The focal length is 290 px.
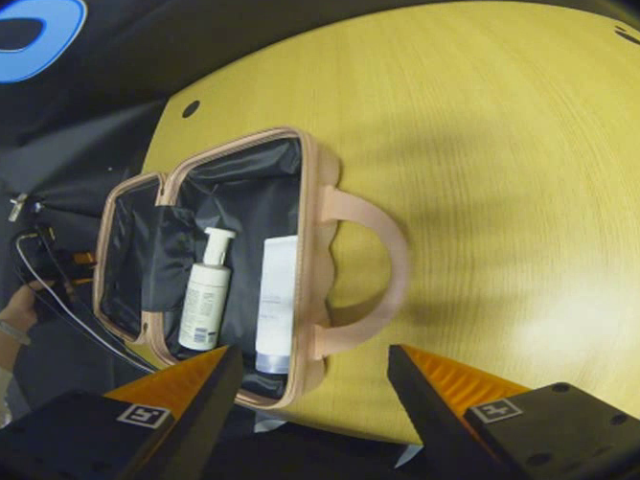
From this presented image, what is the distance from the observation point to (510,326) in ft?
0.612

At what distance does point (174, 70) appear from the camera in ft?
1.398

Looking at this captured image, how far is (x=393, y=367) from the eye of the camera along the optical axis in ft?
0.441

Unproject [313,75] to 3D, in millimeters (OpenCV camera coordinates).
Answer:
(-5, -265, 342)

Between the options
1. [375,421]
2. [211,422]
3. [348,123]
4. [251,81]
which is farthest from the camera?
[251,81]

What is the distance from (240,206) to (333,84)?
0.712 ft

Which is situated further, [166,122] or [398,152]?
[166,122]

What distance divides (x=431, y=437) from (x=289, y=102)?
41.3 centimetres

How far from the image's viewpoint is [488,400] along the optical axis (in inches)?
2.94

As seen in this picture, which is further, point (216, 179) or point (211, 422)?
point (216, 179)

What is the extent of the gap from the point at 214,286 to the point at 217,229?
3.09 inches

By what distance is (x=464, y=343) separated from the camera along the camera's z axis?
20.3cm

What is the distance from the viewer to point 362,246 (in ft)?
0.895

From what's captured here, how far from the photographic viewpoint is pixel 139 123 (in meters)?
0.493

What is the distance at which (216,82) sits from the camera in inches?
18.34

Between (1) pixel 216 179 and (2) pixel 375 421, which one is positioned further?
(1) pixel 216 179

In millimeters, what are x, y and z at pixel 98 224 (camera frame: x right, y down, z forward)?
(-625, -63, 635)

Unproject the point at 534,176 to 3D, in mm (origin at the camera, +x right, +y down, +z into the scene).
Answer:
(189, -67, 191)

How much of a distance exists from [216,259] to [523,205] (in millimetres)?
334

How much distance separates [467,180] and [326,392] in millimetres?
268

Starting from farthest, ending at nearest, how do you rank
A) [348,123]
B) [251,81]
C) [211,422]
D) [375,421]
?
[251,81]
[348,123]
[375,421]
[211,422]

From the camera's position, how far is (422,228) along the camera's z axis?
0.242 metres

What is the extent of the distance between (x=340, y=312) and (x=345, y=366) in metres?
0.061
